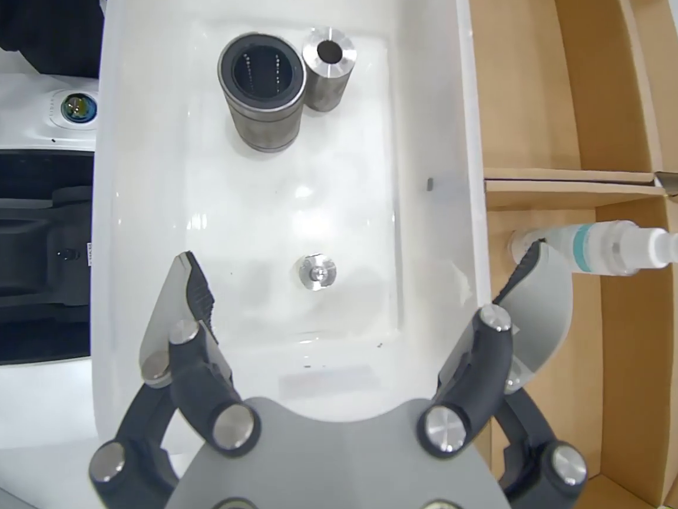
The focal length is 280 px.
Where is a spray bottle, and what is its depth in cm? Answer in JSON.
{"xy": [604, 248], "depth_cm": 18.8}
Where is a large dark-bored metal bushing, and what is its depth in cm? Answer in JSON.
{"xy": [260, 71], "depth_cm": 18.4}
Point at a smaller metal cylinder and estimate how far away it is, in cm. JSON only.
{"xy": [328, 53], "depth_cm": 20.0}
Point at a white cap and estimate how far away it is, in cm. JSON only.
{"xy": [645, 248], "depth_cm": 16.6}
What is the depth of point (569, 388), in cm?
28.3
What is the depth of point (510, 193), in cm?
20.7
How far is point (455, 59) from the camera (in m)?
0.17
